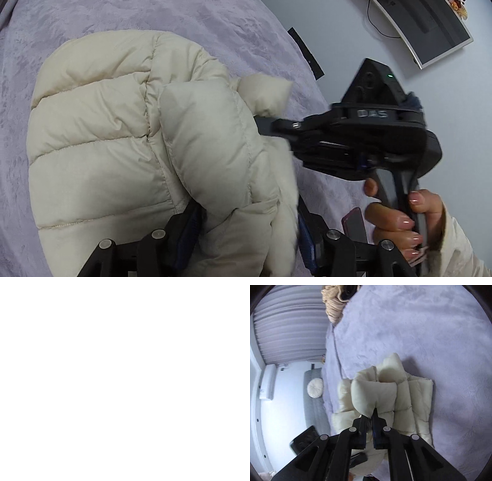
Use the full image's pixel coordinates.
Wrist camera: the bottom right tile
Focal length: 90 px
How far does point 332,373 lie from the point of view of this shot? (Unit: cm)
approx. 69.3 cm
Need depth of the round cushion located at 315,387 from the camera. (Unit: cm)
approx. 145.2 cm
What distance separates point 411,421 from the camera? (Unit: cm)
approx. 12.8 cm
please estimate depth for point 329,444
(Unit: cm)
approx. 6.1 cm
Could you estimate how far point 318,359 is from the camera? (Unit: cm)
approx. 209.0 cm
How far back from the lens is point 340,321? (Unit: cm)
approx. 53.9 cm
